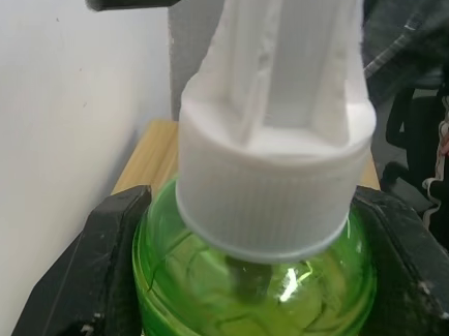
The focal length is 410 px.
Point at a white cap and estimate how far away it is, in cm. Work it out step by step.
Location: (276, 118)
Endpoints: (188, 83), (366, 90)
Size in the image = sqrt((366 - 188)**2 + (90 - 83)**2) = 178 px
Actual size ~ 2.5 cm
Depth = focal length * actual size / size in the image = 410 * 2.5 / 178 = 5.8 cm
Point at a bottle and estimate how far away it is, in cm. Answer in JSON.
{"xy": [253, 271], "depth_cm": 6.2}
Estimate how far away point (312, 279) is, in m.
0.06
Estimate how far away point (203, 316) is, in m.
0.06
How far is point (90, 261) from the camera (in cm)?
6.5
